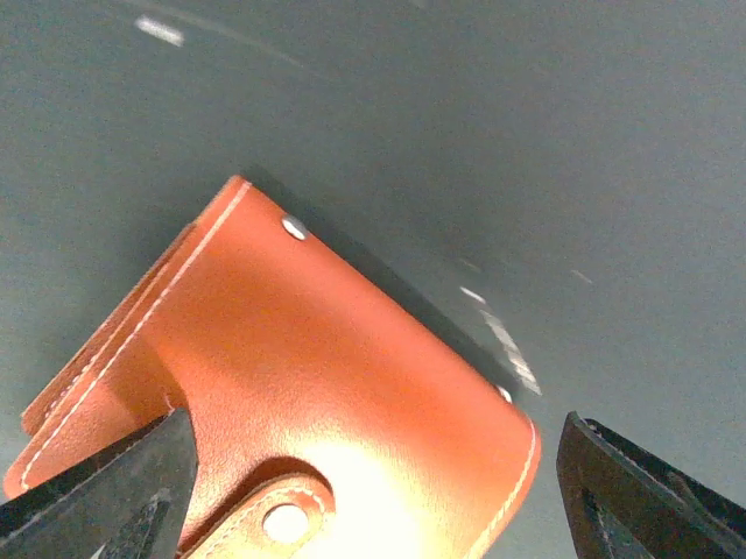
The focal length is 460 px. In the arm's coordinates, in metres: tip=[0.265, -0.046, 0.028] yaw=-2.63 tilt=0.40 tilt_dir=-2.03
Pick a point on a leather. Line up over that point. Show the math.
Leather: at (298, 369)
Spot straight below the gripper: (370, 430)
Gap right in the image ≈ -0.014 m
Gap up in the image ≈ 0.014 m
Image right, in the arm's axes = (cos(yaw), sin(yaw)) = (cos(-2.63), sin(-2.63)) = (-0.872, -0.490)
Image up, in the arm's axes = (-sin(yaw), cos(yaw)) = (0.490, -0.872)
Move = gap right * image right + gap up * image up = -0.014 * (-0.872, -0.490) + 0.014 * (0.490, -0.872) = (0.019, -0.005) m
Goal = tip + move = (0.265, -0.046) + (0.019, -0.005) = (0.284, -0.051) m
Length of the move = sqrt(0.019^2 + (-0.005)^2) = 0.01965 m
Lined up to begin with (within 0.02 m)? 0.01965 < 0.02, so yes
